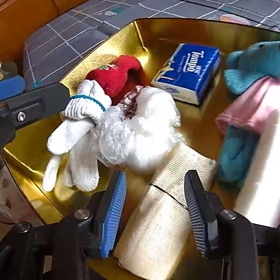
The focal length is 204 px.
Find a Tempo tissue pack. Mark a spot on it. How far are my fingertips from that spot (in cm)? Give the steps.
Where the fingertips would meet: at (155, 176), depth: about 12.9 cm
Tempo tissue pack: at (187, 70), depth: about 20.8 cm
Forward = object depth - fingertip depth = 20.8 - 12.9 = 7.9 cm
Right of the fingertips: about 3.4 cm
Down from the fingertips: about -9.0 cm
Straight-line distance = sqrt(forward^2 + right^2 + down^2) = sqrt(7.9^2 + 3.4^2 + (-9.0)^2) = 12.4 cm
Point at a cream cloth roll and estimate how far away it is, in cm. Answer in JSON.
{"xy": [159, 224], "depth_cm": 12.6}
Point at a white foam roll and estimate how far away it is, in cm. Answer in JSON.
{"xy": [279, 171], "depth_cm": 11.2}
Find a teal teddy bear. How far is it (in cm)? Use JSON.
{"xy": [262, 75], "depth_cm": 16.0}
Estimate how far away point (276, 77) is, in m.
0.154
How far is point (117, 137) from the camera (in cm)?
16.5
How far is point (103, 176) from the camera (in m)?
0.193
